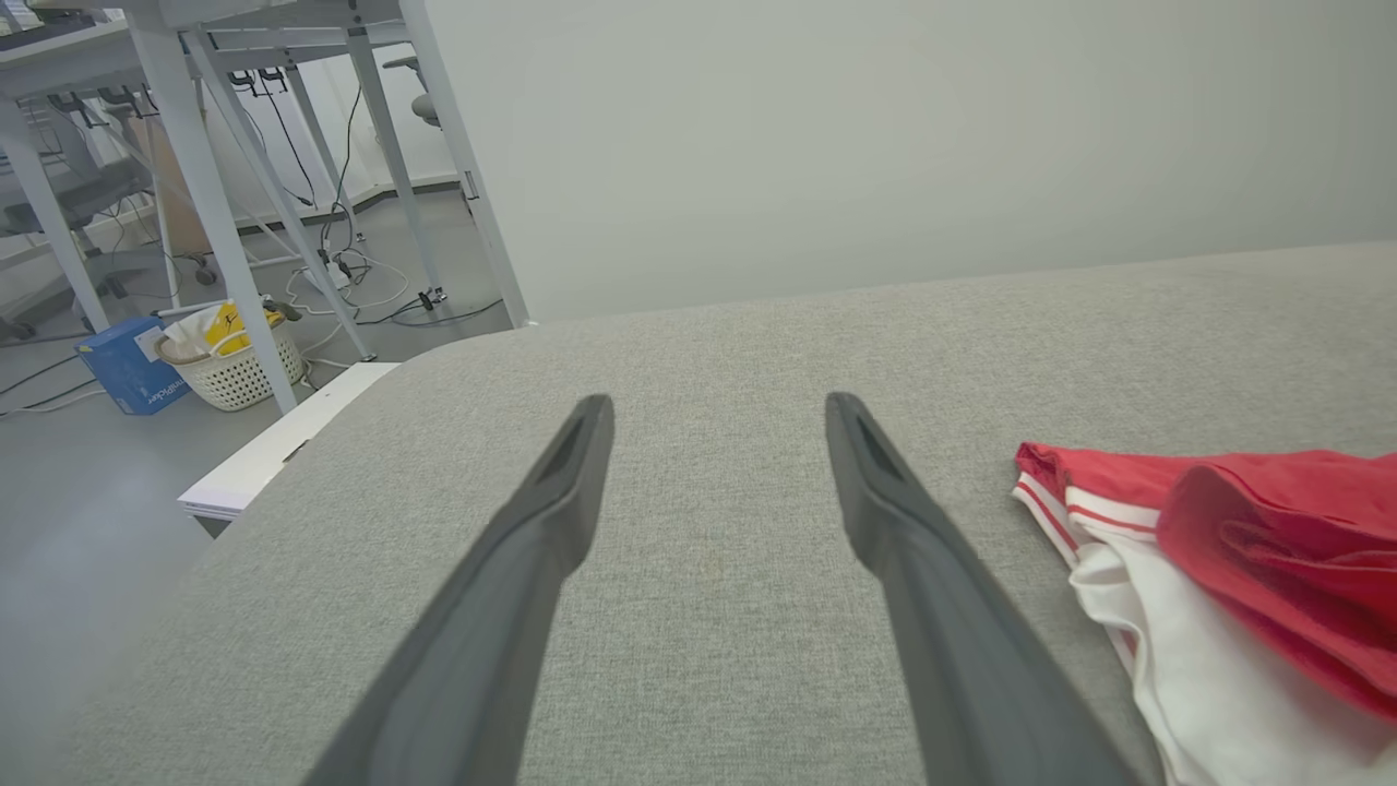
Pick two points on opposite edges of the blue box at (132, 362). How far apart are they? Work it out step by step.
True span ~ 23.2 cm
Edge pixels: (114, 326), (157, 412)
Apparent span = sqrt((157 - 114)**2 + (412 - 326)**2) = 96 px
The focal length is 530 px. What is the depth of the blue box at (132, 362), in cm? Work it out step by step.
Depth = focal length * true span / apparent span = 530 * 23.2 / 96 = 128.1 cm
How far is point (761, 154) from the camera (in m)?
0.608
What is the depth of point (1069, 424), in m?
0.267
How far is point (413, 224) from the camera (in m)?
1.545
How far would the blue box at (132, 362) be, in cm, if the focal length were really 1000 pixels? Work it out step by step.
Depth = focal length * true span / apparent span = 1000 * 23.2 / 96 = 241.7 cm
